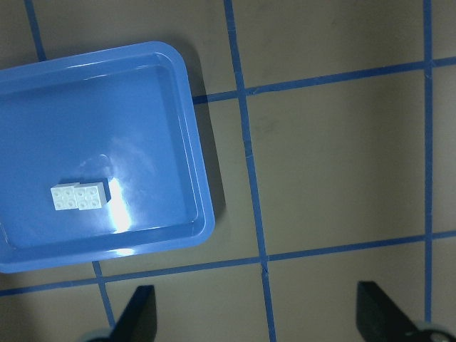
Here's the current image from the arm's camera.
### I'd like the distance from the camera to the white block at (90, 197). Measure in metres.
0.442 metres

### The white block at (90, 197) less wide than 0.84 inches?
No

